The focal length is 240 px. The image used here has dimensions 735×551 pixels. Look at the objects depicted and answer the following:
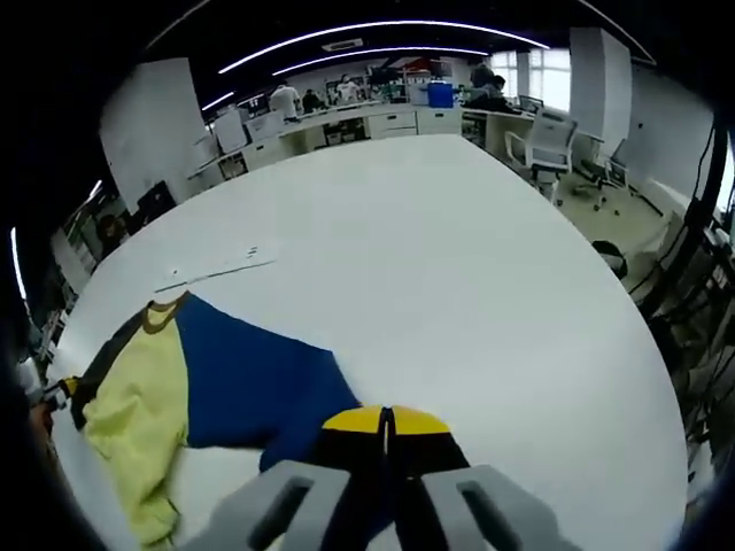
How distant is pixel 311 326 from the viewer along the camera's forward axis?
0.22 metres

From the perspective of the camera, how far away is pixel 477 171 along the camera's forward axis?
42.8 centimetres

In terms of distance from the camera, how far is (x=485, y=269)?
0.778 feet

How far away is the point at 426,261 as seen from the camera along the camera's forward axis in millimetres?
257

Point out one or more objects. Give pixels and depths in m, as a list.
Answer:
- blue sleeve (260, 383): 0.174 m

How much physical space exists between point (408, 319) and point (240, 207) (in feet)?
1.64

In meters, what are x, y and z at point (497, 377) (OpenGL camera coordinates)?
(0.089, -0.064, -0.160)

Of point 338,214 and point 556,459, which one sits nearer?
point 556,459

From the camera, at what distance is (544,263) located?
0.23 metres

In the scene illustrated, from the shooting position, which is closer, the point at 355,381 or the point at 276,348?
the point at 355,381

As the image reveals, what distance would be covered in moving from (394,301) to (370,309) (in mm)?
24

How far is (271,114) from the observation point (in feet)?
4.90

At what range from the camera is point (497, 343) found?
7.04 inches

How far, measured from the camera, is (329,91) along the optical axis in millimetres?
3762

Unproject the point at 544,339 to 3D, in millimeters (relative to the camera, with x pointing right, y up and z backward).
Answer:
(142, -40, -172)

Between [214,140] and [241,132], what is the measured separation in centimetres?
41.1

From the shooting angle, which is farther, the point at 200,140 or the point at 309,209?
the point at 200,140

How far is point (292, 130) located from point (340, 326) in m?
2.20
